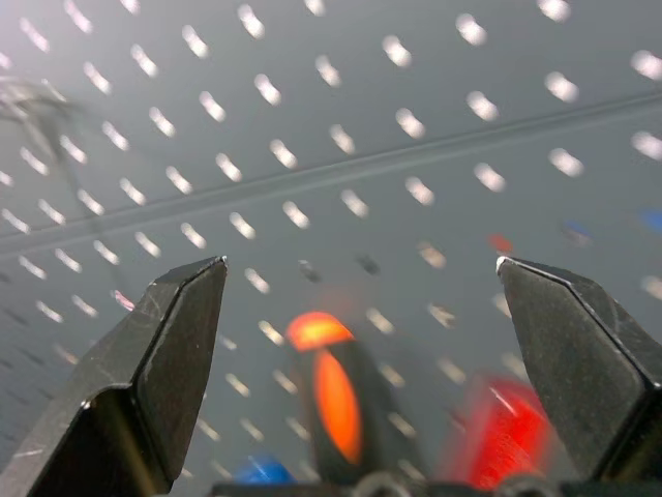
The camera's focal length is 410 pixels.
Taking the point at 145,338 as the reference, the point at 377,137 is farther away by 91 mm.
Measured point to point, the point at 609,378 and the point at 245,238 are 146 mm apart.
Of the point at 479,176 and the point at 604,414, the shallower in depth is the point at 604,414.
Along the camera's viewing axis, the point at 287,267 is 181 mm out.
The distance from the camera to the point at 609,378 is 66 mm.
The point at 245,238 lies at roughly 183 mm from the camera.
